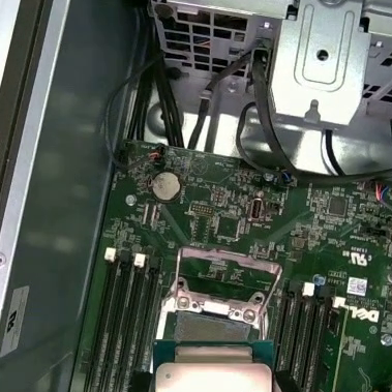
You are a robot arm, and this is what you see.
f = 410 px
Less than 50 centimeters from the camera: is that where the drive cage seen at <325, 51> is? (yes/no)
=> yes
Estimate how far from the lens the surface at <218, 51> is. I need it in centimetres.
=> 28 centimeters
What distance separates the surface at <162, 91> from the camera in centimetres?
=> 31 centimeters
From where this photo was taken, how far away is the surface at <293, 36> in centimetres?
=> 22 centimeters
Camera distance of the surface at <389, 169> in centimetres?
=> 28 centimeters
In three-dimensional space, how far apart are the surface at <16, 340> and the drive cage seen at <325, 51> in centimetres?
=> 21 centimeters
camera distance: the surface at <365, 241> less than the surface at <16, 340>? (yes/no)
=> no
